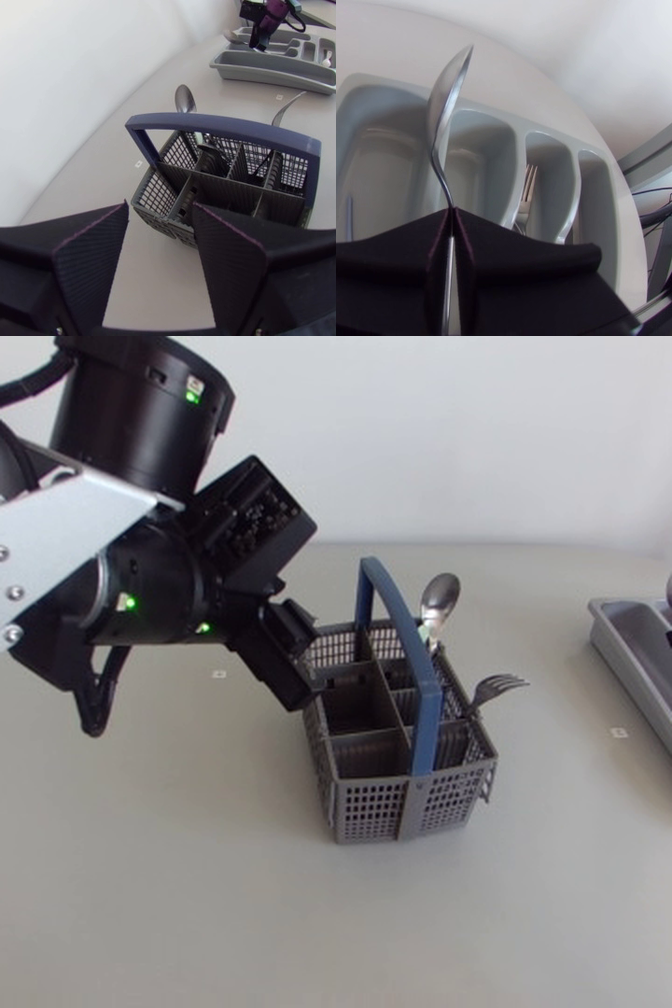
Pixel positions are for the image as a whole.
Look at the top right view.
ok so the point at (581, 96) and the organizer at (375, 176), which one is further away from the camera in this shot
the point at (581, 96)
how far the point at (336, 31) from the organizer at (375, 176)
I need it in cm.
26.5cm
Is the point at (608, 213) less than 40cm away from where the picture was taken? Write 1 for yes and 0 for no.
1
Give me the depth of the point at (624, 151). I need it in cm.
70.4cm
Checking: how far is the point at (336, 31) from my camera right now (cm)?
19.8cm
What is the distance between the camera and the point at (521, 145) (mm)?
173mm
